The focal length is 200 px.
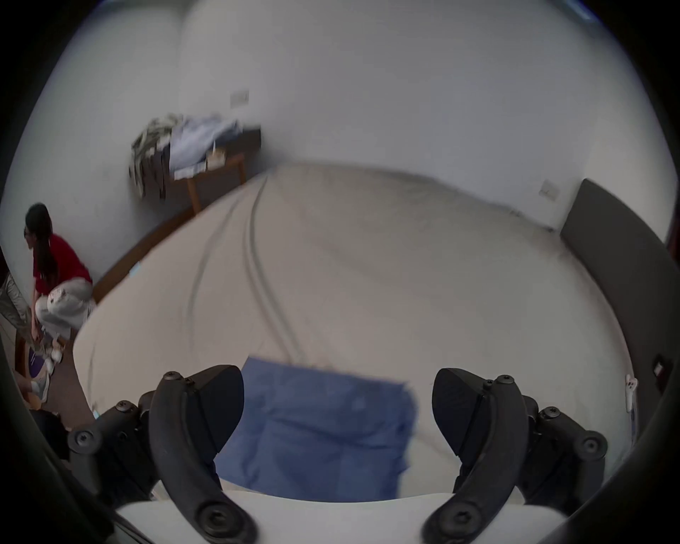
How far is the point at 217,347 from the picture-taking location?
285mm

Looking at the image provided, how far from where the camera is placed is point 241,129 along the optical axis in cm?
88.5

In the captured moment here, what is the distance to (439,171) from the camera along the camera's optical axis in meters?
0.99

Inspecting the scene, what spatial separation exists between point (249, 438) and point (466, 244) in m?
0.73

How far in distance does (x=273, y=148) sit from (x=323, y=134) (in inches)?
14.94

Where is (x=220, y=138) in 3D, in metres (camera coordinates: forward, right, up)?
(0.748, -0.601, 0.680)

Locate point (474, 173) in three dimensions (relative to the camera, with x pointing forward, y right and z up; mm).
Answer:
(923, 789, 592)

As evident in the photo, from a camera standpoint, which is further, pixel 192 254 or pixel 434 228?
pixel 434 228

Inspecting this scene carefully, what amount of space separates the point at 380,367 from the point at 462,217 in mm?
723

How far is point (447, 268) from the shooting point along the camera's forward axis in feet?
1.56

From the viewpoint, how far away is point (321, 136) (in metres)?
1.05

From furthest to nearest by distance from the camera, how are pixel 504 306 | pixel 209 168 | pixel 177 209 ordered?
pixel 177 209 → pixel 209 168 → pixel 504 306

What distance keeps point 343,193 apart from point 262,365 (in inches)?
27.51

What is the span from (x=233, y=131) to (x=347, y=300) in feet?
3.57

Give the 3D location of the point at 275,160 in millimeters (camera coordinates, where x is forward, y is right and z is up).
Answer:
(1227, -455, 794)

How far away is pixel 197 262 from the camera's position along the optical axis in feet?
1.41

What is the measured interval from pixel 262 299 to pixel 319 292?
4.37 inches

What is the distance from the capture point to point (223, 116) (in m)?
1.05

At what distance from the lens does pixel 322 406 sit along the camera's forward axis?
0.22 m

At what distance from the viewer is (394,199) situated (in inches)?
30.11

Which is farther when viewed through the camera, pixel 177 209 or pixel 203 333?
pixel 177 209

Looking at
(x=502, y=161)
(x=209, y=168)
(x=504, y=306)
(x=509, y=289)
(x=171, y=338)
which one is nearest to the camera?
(x=171, y=338)

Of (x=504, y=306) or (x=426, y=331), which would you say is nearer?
(x=426, y=331)
